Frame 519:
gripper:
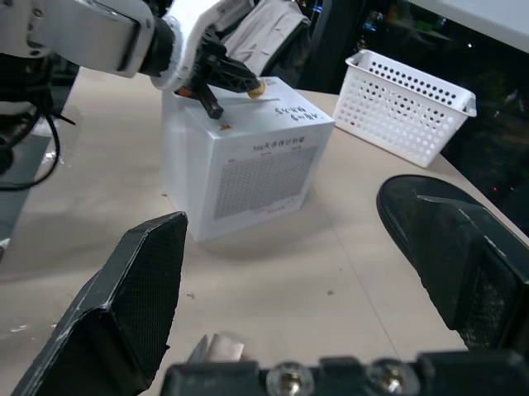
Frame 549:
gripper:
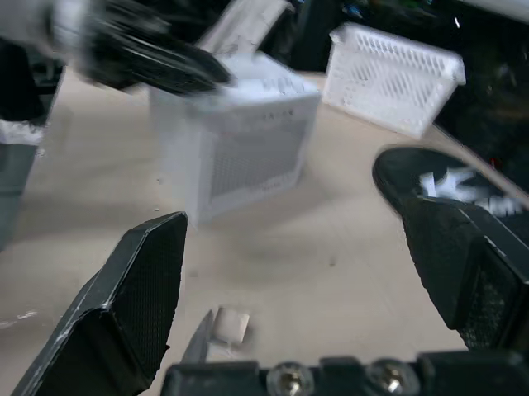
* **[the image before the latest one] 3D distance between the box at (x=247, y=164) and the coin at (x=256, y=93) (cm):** 7.9
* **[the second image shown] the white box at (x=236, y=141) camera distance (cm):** 32.8
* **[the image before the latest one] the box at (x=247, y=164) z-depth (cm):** 33.3
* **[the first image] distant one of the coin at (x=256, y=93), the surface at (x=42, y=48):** coin at (x=256, y=93)
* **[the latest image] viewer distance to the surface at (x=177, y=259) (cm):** 9.3
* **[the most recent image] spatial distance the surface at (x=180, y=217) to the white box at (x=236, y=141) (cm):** 24.0
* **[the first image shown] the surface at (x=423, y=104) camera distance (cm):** 57.6
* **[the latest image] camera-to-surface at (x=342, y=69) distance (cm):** 63.3
